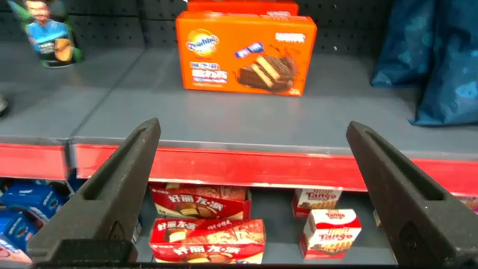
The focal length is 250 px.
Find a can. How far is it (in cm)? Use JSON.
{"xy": [42, 14], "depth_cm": 37.5}
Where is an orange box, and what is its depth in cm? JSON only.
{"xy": [246, 51], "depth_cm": 35.0}
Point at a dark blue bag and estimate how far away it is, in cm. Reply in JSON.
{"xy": [404, 67], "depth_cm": 38.5}
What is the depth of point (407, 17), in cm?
37.7
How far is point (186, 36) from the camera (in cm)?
33.5
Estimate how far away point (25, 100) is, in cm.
34.5
